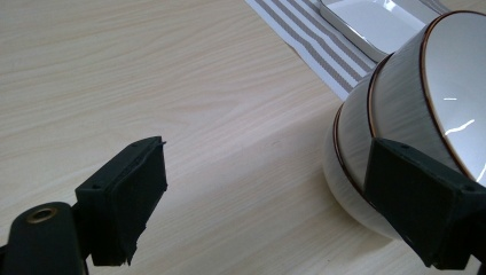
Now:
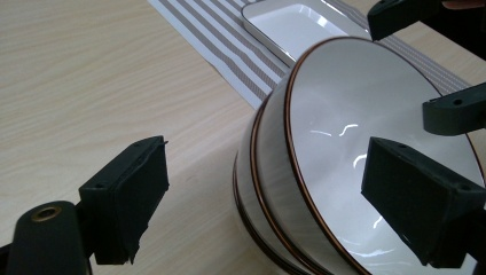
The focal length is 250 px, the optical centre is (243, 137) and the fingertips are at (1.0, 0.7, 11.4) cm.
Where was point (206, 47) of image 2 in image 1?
[285, 30]
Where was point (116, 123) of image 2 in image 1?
[210, 90]
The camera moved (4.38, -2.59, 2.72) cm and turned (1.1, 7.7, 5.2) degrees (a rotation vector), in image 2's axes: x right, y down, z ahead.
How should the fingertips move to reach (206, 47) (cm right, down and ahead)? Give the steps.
Match in image 1: (285, 30)
Lens distortion: small
Corrected for the turn = (285, 30) rotated by (-1.1, -7.7, -5.2) degrees = (241, 35)
Parallax in x = 241 − 206 = 35 px
Pixels from centre = 241 − 243 = -2 px
Depth = (focal length × move right − pixels from centre × move ahead) / parallax = (250 × 4.38 − (-2) × 2.72) / 35 = (1095 − (-5.44)) / 35 = 1100.44 / 35 = 31.4 cm
Right of the camera = (x − centre x) × depth / focal length = (206 − 243) × 31.4 / 250 = -4.6 cm
Down from the camera = (y − centre y) × depth / focal length = (47 − 137) × 31.4 / 250 = -11.3 cm
From the fingertips = (right, down, depth) − fingertips = (-4.6, -11.3, 31.4) − (1.0, 0.7, 11.4) = (-5.6, -12.0, 20.0) cm
Would the fingertips close on that exact spot? no
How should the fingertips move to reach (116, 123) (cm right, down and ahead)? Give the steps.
Match in image 1: (210, 90)
Lens distortion: small
Corrected for the turn = (210, 90) rotated by (-1.1, -7.7, -5.2) degrees = (171, 98)
Parallax in x = 171 − 116 = 55 px
Pixels from centre = 171 − 243 = -72 px
Depth = (focal length × move right − pixels from centre × move ahead) / parallax = (250 × 4.38 − (-72) × 2.72) / 55 = (1095 − (-195.84)) / 55 = 1290.84 / 55 = 23.5 cm
Right of the camera = (x − centre x) × depth / focal length = (116 − 243) × 23.5 / 250 = -11.9 cm
Down from the camera = (y − centre y) × depth / focal length = (123 − 137) × 23.5 / 250 = -1.3 cm
From the fingertips = (right, down, depth) − fingertips = (-11.9, -1.3, 23.5) − (1.0, 0.7, 11.4) = (-12.9, -2.0, 12.1) cm
Would the fingertips close on that exact spot? no
